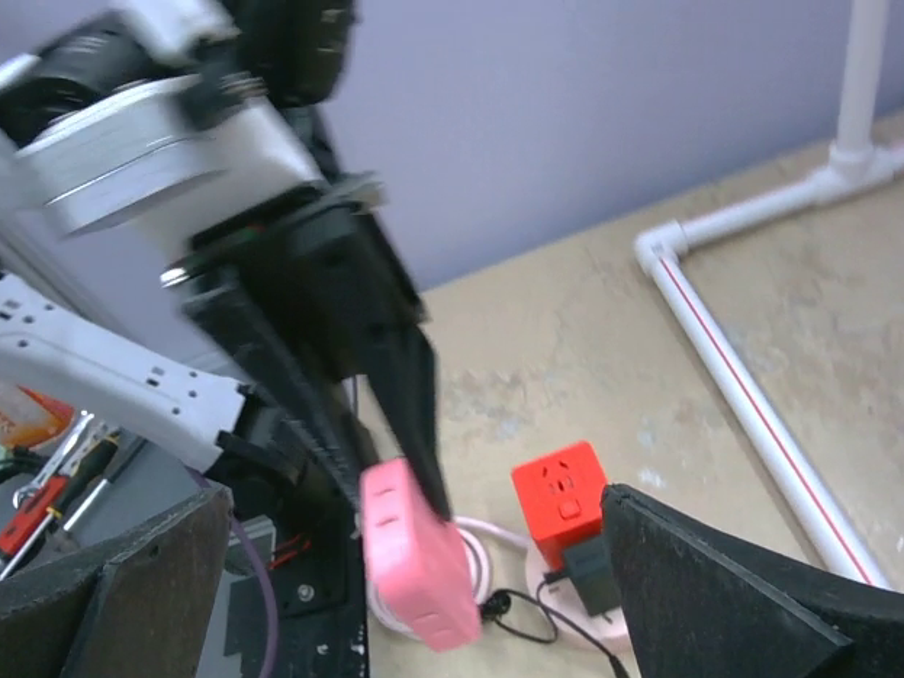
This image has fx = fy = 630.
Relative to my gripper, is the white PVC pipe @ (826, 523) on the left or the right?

Right.

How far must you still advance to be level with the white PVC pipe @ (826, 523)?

11.6 centimeters.

